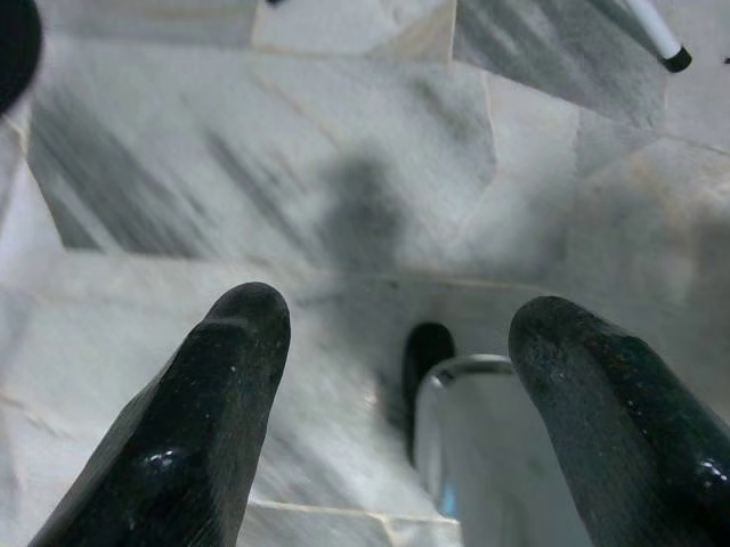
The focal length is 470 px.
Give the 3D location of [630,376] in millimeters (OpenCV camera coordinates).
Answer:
(36, 15, 65)

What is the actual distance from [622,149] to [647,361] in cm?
71.7

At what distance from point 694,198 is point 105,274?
2.776ft

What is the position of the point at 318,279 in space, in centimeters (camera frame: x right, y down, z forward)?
(-7.1, 1.3, 65.7)

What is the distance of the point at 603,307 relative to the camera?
658 mm

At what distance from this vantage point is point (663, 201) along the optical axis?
67.3 centimetres

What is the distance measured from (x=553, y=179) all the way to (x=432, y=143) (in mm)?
181

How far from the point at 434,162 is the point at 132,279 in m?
0.456

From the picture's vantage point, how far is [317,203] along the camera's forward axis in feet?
2.169

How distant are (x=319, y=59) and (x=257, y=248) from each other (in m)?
0.292

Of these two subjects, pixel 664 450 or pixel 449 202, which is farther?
pixel 449 202

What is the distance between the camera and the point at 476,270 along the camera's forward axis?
0.660 m

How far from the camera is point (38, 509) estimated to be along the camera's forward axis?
0.646m

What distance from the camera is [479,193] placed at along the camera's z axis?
2.184ft

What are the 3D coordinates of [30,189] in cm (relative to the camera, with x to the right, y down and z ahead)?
(-48.0, -11.4, 66.2)

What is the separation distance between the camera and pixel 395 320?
2.149 feet

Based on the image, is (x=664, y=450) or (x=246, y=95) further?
(x=246, y=95)

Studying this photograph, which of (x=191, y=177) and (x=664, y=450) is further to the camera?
(x=191, y=177)

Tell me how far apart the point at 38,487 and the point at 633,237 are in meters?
0.905

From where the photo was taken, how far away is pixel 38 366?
648 mm

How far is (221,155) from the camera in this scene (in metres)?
0.667
